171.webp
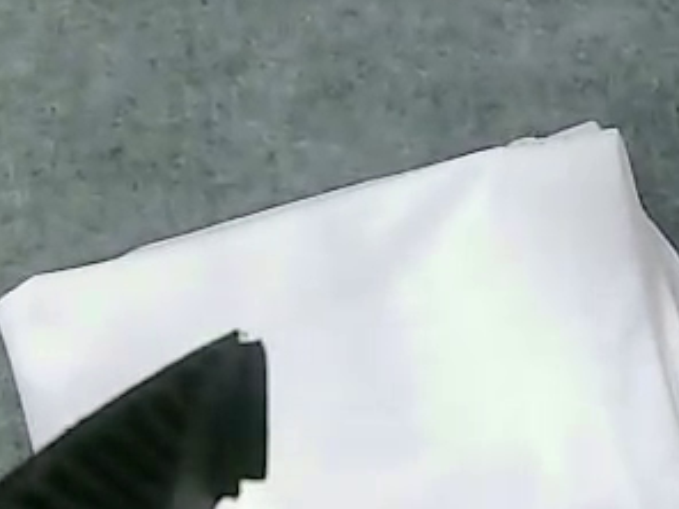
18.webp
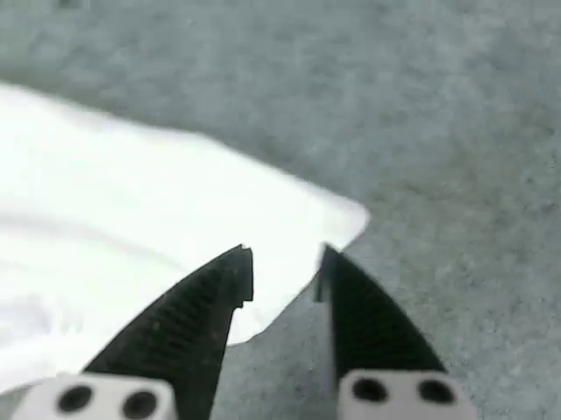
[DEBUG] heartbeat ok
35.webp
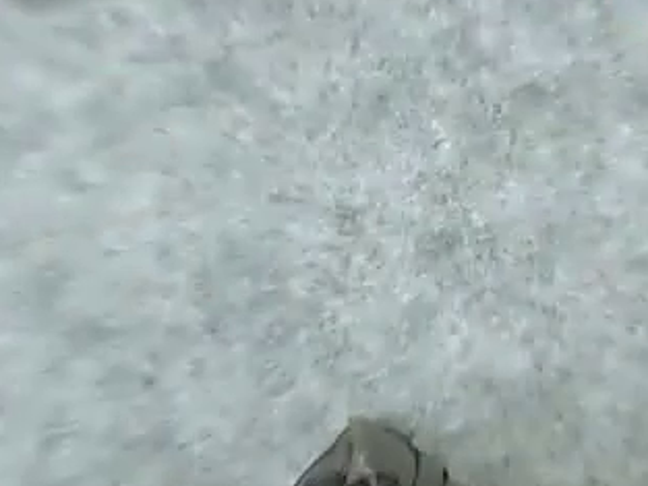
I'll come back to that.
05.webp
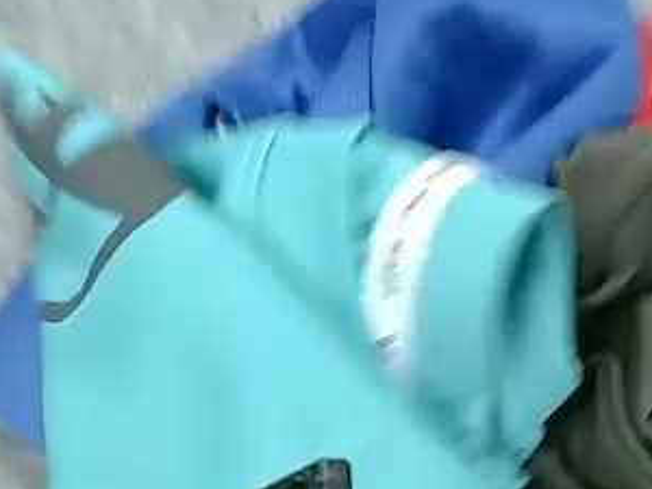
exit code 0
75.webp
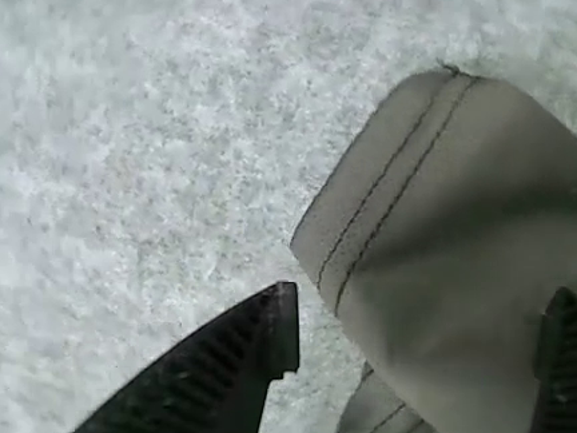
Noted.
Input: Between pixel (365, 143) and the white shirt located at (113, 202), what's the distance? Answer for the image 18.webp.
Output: About 5.1 inches
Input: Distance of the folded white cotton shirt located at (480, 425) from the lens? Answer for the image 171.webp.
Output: About 10.2 inches
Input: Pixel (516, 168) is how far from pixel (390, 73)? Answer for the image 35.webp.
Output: About 1.0 inches
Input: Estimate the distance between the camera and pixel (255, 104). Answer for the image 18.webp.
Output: About 7.6 inches
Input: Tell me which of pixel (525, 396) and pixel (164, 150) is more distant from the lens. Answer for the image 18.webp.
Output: Pixel (525, 396)
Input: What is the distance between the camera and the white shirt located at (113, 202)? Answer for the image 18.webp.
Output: About 7.7 inches
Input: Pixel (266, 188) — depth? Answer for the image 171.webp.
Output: About 11.7 inches
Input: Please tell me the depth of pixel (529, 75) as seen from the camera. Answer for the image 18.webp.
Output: About 8.0 inches
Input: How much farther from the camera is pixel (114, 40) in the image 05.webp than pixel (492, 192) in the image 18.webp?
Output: 2.8 inches
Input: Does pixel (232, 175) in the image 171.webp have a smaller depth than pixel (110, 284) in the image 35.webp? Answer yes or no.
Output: No
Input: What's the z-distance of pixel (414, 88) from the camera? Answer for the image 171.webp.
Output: About 12.0 inches
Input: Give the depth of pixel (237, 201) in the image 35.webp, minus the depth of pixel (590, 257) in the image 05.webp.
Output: -2.7 inches
